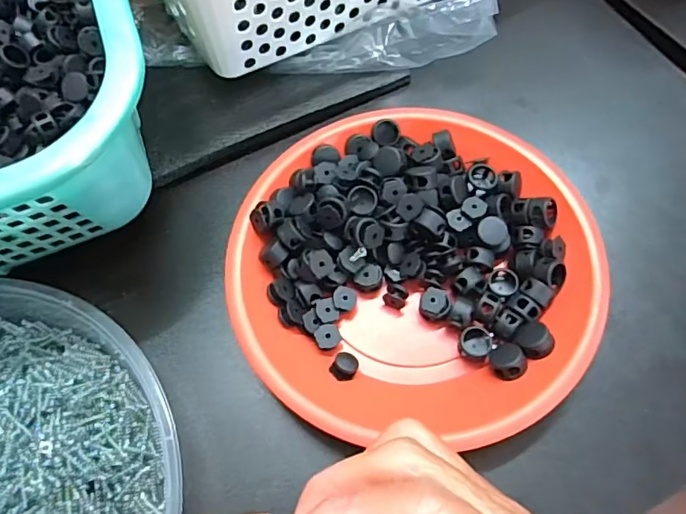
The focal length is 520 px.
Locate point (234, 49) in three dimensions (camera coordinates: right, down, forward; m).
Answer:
(-0.068, -0.130, 0.326)

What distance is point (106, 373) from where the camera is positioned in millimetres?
276

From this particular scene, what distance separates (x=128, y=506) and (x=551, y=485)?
0.204 m

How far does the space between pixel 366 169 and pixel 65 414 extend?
0.200 metres

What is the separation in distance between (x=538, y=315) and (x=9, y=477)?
0.874 ft

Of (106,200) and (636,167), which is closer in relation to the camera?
(106,200)

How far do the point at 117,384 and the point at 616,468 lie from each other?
256 mm

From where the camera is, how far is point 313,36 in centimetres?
35.0

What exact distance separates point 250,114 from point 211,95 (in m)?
0.034

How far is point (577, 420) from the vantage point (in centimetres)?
26.3

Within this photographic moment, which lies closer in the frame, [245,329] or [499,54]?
[245,329]

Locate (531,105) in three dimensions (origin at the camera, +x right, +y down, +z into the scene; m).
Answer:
(0.128, -0.103, 0.353)

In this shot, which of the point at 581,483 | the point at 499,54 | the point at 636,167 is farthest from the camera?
the point at 499,54

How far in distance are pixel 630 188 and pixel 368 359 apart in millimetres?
197

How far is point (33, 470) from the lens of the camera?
9.57 inches

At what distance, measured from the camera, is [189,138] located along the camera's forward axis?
0.336 metres

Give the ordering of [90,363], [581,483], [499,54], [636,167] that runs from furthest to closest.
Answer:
[499,54] > [636,167] > [90,363] > [581,483]

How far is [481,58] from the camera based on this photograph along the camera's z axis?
37.6 cm

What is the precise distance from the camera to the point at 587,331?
0.846 ft

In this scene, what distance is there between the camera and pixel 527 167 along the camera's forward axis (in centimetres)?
30.2

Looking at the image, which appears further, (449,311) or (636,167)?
(636,167)

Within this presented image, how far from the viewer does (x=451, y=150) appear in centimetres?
30.5

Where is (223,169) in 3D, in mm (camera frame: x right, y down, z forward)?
(-79, -58, 344)
